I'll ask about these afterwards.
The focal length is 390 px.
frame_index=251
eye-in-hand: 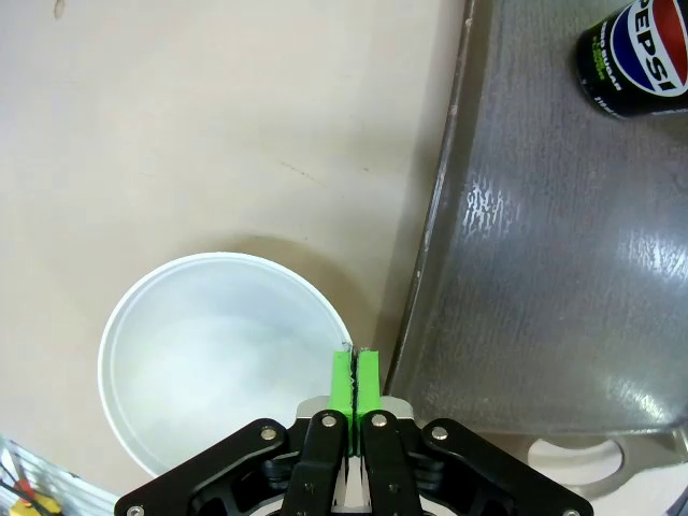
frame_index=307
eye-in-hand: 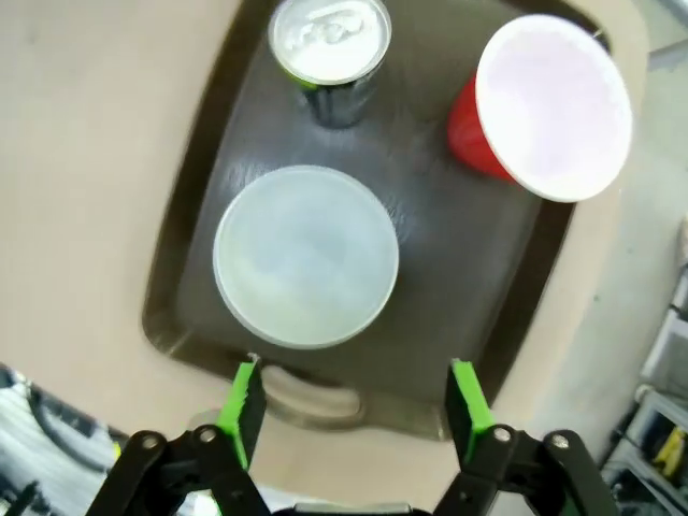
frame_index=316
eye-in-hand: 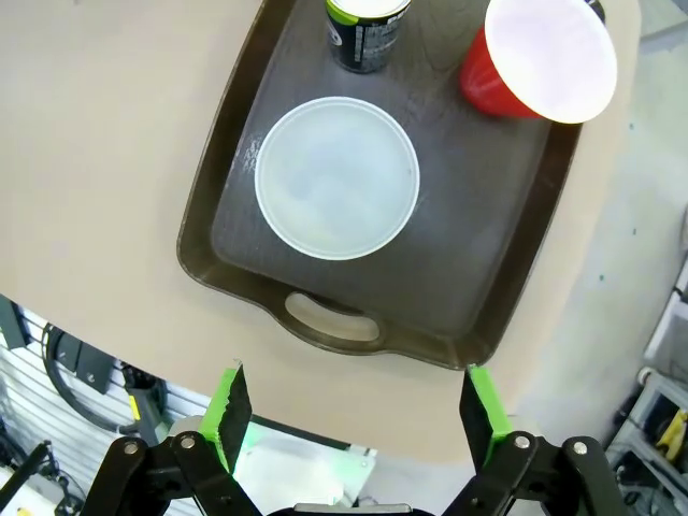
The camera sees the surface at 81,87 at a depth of 0.293m.
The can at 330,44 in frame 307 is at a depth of 0.153m.
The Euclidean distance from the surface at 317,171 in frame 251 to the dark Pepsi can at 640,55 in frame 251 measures 0.150m.
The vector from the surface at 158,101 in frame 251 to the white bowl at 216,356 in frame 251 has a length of 0.131m.
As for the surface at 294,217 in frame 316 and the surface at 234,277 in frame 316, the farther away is the surface at 234,277 in frame 316.
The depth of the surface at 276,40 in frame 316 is 0.287m.
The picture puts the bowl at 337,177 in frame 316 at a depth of 0.271m.
